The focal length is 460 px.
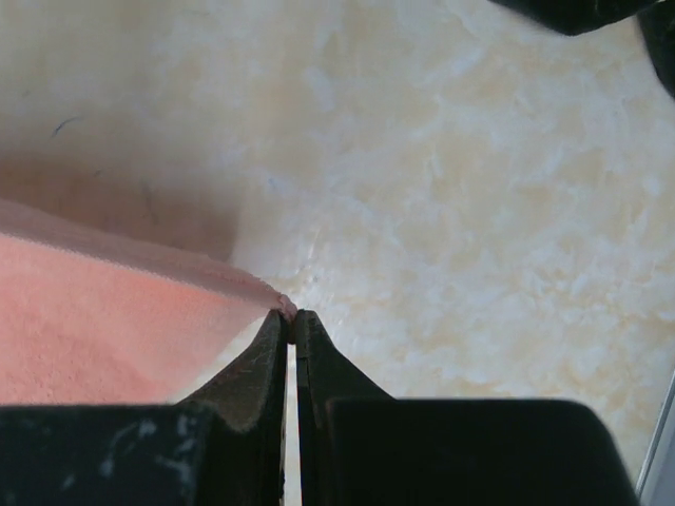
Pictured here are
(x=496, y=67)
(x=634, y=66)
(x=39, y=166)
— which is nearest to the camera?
(x=39, y=166)

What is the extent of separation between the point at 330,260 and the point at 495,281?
0.108 meters

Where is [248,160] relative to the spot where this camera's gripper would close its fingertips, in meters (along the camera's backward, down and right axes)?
(-0.096, -0.071, -0.035)

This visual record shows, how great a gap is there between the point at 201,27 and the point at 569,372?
31.3cm

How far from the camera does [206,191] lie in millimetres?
241

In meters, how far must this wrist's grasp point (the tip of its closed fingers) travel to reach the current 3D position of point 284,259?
0.112

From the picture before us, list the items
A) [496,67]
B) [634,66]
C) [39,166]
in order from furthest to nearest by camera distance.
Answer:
[634,66], [496,67], [39,166]

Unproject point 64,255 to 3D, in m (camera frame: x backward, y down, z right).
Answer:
(-0.220, 0.001, -0.137)

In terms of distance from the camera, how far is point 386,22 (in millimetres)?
251

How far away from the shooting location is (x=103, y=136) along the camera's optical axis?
0.738 feet

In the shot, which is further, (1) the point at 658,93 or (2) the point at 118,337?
(1) the point at 658,93

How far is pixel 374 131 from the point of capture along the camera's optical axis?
25.9 cm

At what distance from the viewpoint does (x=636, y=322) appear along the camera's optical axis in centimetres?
32.5

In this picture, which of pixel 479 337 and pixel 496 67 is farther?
pixel 479 337

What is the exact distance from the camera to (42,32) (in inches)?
8.30

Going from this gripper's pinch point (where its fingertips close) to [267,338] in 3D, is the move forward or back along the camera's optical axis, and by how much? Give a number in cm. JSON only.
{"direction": "back", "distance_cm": 3.6}

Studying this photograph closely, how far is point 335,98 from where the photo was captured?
251 mm

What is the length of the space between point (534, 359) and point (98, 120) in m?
0.300

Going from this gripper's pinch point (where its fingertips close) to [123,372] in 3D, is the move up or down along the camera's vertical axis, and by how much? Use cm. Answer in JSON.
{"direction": "down", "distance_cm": 4.2}

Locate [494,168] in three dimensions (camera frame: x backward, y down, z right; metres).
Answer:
(-0.280, -0.051, 0.094)

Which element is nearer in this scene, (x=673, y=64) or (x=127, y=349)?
(x=127, y=349)

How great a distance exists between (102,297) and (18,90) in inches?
4.32

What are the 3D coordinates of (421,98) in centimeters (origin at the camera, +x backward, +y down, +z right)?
(-26.3, -8.8, 4.7)

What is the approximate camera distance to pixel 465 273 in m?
0.287

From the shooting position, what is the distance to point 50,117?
0.217m

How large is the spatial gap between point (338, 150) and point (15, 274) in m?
0.181

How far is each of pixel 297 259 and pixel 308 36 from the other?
12.1 cm
